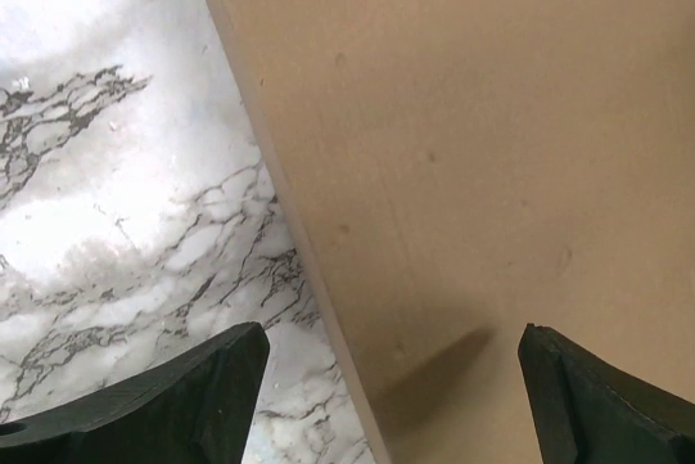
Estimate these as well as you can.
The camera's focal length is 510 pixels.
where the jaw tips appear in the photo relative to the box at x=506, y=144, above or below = below
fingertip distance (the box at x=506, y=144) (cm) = 6.9
